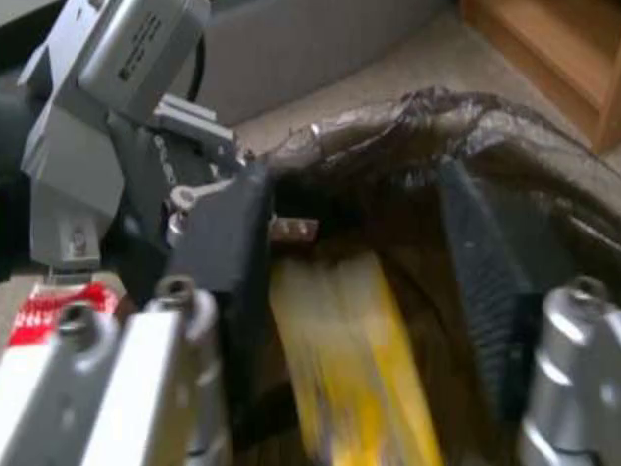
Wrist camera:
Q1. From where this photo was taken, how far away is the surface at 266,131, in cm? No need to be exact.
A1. 94 centimeters

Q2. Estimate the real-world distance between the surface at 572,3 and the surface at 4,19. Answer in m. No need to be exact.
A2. 1.01 meters

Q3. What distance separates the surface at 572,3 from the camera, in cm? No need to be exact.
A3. 94 centimeters

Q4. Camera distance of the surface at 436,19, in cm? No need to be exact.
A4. 107 centimeters

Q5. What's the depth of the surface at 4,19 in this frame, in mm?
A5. 670 millimeters

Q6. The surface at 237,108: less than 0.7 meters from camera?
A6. no

